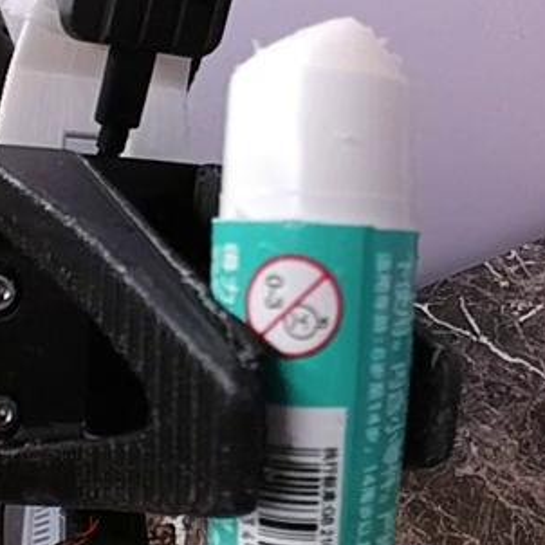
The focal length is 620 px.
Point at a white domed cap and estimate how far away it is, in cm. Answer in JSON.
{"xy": [318, 134], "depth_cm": 6.0}
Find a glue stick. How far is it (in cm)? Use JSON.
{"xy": [314, 237], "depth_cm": 5.9}
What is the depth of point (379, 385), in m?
0.06
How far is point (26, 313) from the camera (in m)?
0.10
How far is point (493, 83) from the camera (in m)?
0.74
